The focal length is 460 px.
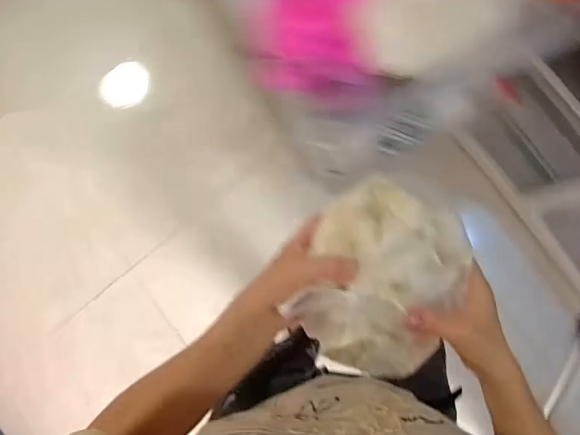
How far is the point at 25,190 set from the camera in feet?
4.290

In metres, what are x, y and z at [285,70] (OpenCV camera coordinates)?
(-0.003, -0.089, 0.269)

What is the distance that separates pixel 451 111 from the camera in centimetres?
49.8

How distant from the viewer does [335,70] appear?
0.269 metres

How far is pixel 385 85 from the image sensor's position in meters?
0.292

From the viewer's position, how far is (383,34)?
0.255 m

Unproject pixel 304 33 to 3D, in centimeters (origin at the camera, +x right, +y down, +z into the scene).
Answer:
(0.9, -10.8, 25.5)

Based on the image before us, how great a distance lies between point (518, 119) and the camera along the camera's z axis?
0.813 m

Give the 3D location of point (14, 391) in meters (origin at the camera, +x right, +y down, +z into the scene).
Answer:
(-0.949, 0.676, 1.343)

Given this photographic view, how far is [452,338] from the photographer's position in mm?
382

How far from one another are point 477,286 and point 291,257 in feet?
0.582

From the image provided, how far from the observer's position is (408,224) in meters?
0.388

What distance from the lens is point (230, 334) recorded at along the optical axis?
389 millimetres
